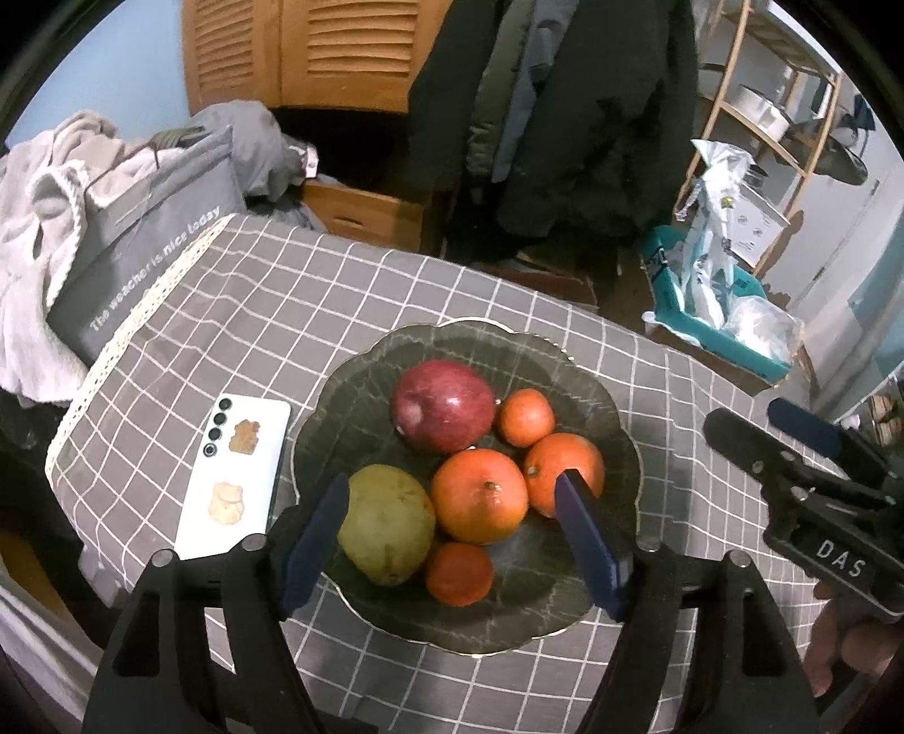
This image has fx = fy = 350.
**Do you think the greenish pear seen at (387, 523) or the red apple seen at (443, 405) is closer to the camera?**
the greenish pear

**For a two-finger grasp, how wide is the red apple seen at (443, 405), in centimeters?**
about 7.4 cm

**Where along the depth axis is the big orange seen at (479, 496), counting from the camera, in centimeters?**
about 20.2 cm

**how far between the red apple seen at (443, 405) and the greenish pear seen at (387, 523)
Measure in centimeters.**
about 8.4 cm

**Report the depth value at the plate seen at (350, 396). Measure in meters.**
about 0.271 m

